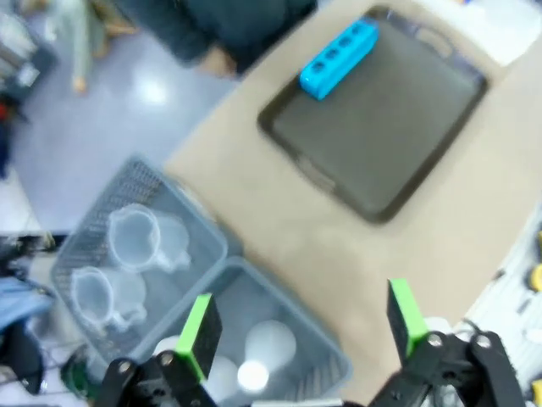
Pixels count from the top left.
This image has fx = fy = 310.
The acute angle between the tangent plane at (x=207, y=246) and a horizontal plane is 1°.
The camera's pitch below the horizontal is 77°.
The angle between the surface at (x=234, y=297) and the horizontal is 1°.
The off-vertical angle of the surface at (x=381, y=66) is 89°.
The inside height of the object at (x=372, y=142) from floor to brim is 2 centimeters.
